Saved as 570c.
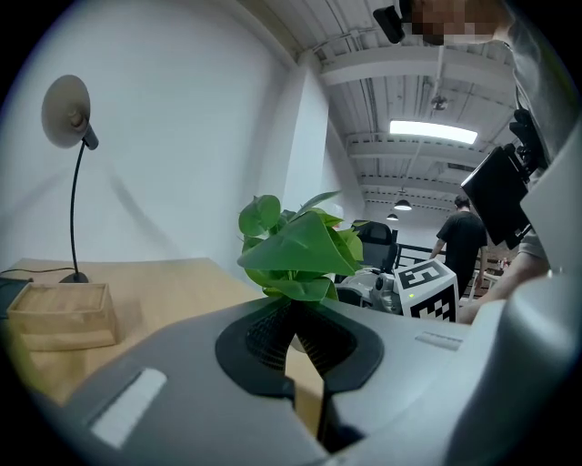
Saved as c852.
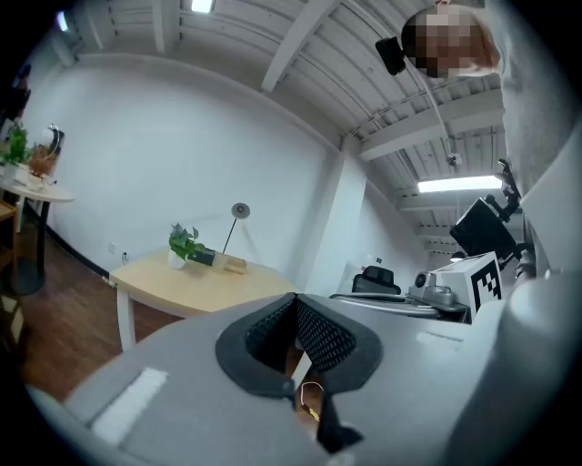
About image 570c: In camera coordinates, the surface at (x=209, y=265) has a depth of 60 centimetres.
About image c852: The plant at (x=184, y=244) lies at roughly 51 centimetres from the camera.
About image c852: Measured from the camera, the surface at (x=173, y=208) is 101 centimetres away.
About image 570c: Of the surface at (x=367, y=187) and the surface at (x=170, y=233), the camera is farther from the surface at (x=367, y=187).
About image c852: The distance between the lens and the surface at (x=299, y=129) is 162 centimetres.
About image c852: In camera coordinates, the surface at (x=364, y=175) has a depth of 188 centimetres.
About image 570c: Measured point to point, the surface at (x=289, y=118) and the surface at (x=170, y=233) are 107 centimetres apart.
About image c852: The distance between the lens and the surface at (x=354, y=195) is 175 centimetres.
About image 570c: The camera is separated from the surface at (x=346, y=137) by 239 centimetres.
